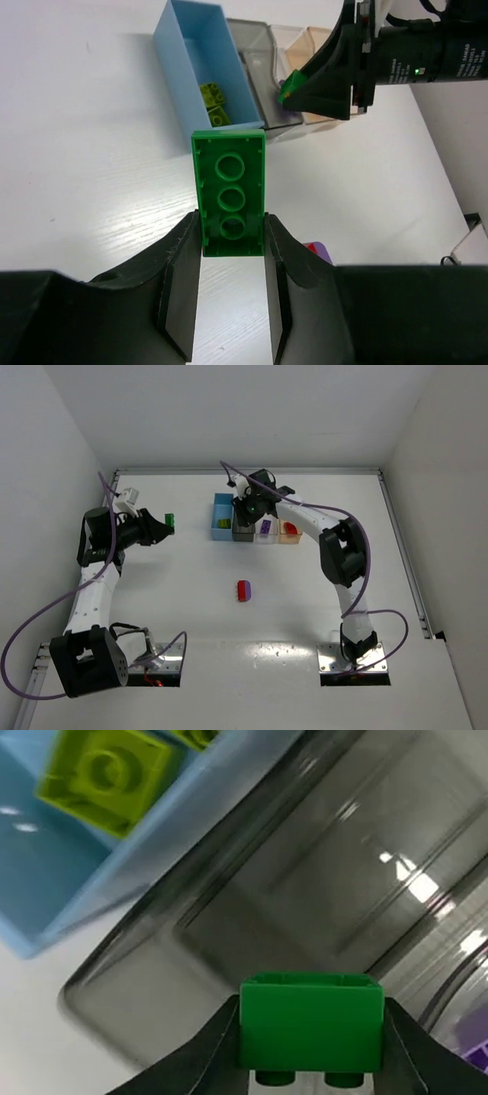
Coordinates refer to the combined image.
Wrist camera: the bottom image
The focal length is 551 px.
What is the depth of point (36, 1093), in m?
0.22
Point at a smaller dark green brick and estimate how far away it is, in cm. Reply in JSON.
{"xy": [311, 1024], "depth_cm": 12.2}
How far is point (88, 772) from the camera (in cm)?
16.3
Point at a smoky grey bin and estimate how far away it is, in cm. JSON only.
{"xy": [395, 852], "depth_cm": 18.8}
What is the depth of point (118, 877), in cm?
13.0
